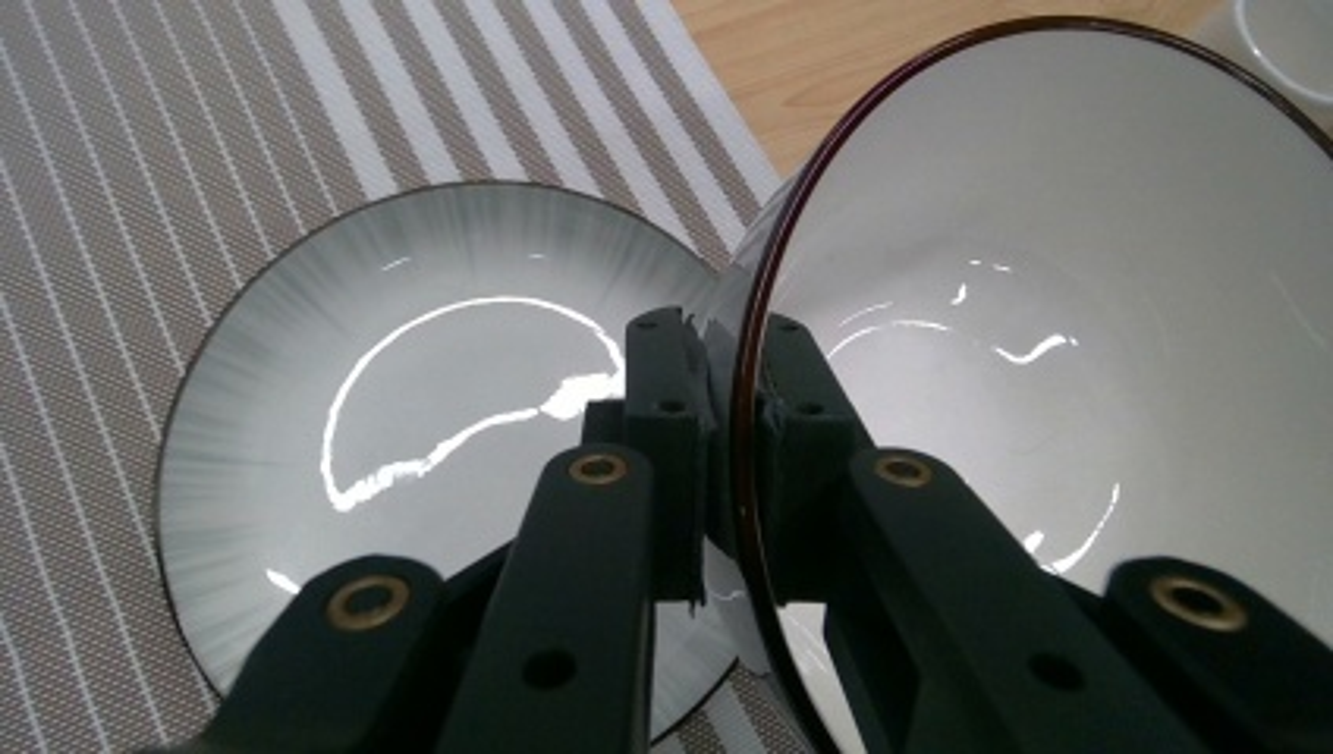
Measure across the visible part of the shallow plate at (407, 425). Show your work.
True size ≈ 16.3 cm
Edges: (188, 645), (559, 189)
Size in the image = √((559 − 188)² + (645 − 189)²) = 588 px
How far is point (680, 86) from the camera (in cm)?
28.3
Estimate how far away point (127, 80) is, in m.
0.241
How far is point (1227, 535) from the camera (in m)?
0.111
